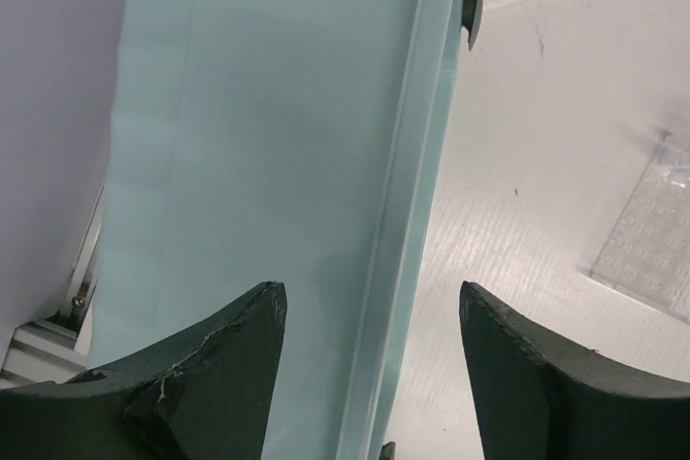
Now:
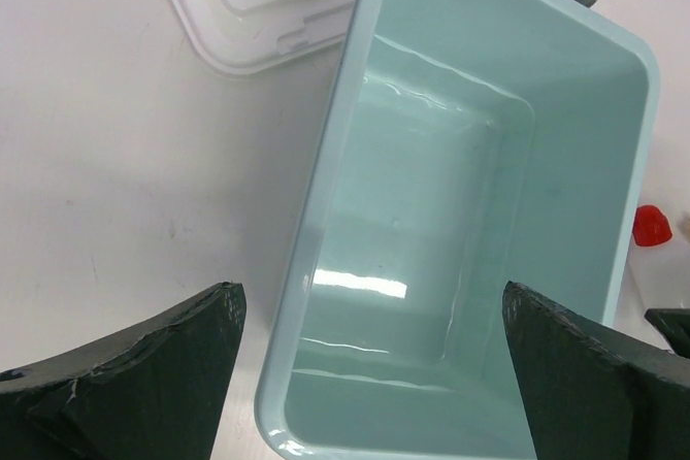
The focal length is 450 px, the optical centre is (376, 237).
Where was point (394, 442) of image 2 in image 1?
hidden
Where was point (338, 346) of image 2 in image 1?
hidden
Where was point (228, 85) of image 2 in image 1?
hidden
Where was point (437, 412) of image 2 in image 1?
hidden
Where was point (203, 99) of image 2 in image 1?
hidden
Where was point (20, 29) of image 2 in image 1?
out of view
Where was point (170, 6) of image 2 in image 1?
out of view
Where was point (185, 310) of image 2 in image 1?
on the gripper
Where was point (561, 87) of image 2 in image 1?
out of view
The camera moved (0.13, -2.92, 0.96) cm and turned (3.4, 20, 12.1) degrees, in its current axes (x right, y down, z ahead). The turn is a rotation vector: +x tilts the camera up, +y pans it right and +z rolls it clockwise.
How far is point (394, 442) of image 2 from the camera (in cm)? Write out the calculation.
In image 1: hidden, so can't triangulate
Depth by eye ≈ 25.1 cm
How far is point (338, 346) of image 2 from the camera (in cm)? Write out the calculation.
In image 1: hidden, so can't triangulate
Depth by eye ≈ 37.6 cm
